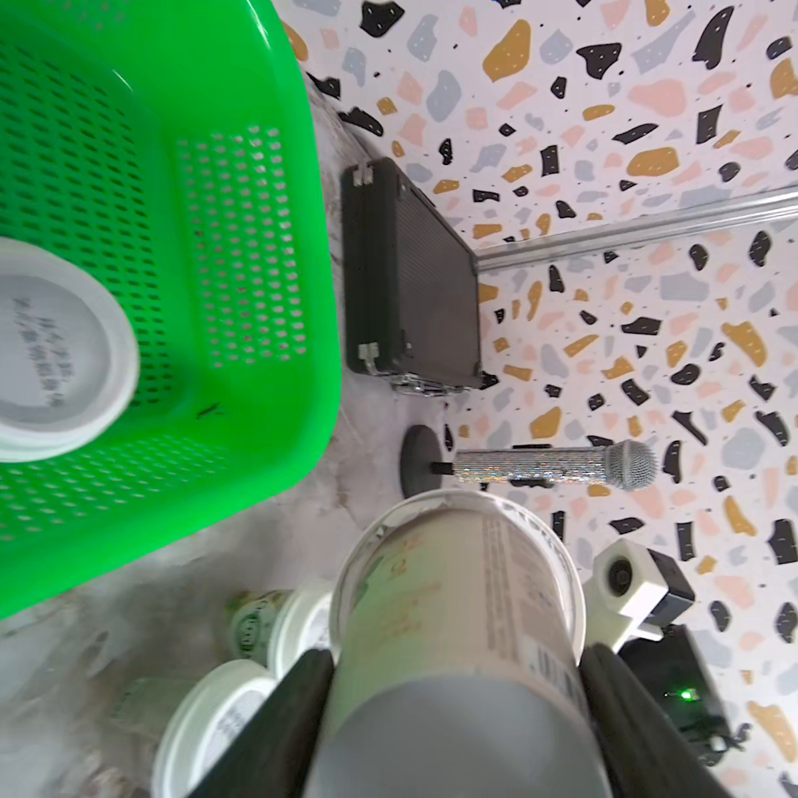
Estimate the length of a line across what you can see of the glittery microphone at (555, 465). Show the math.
Real size ≈ 27.9 cm
Edges: (431, 465), (656, 465)
Size in pixels = 656 − 431 = 225 px
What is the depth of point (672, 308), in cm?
71.7
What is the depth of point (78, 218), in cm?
23.8
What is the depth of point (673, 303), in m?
0.716
